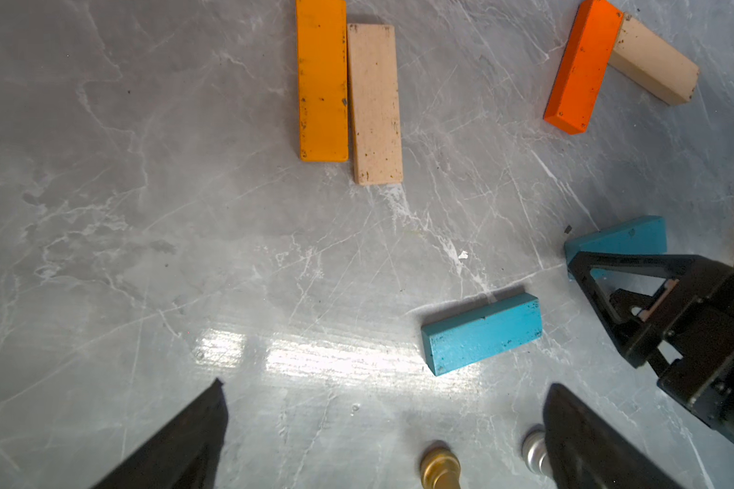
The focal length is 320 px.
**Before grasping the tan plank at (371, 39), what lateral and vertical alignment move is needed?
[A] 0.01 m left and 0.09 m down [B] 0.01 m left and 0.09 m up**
[B]

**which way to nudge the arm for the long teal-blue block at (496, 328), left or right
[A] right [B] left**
[A]

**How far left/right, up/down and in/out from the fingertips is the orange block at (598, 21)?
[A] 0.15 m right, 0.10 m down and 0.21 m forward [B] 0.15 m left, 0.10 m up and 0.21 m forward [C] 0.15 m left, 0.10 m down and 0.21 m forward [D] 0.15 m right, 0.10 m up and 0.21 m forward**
[D]

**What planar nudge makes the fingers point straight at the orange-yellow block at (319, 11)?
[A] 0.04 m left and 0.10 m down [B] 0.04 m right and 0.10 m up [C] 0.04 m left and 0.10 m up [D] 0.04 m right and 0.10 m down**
[C]

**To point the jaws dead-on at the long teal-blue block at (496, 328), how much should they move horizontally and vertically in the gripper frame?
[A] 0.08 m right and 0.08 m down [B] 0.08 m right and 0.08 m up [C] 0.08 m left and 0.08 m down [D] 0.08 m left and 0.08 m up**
[A]

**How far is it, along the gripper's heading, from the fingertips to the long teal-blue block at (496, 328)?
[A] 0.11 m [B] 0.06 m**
[A]

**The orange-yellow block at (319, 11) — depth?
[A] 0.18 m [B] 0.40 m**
[A]

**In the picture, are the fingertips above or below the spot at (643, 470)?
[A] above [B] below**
[A]

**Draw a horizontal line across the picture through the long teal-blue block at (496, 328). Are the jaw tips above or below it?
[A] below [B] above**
[A]

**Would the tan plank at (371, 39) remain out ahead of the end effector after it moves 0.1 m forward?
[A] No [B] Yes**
[B]

